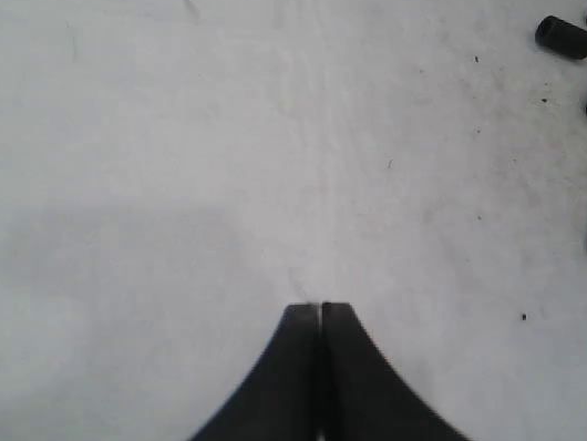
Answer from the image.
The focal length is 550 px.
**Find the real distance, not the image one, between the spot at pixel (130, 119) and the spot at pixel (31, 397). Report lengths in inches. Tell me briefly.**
4.2 inches or so.

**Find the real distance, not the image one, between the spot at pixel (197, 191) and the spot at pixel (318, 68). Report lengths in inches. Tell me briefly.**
3.7 inches or so.

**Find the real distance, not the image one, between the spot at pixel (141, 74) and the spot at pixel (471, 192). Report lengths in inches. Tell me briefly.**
6.4 inches or so.

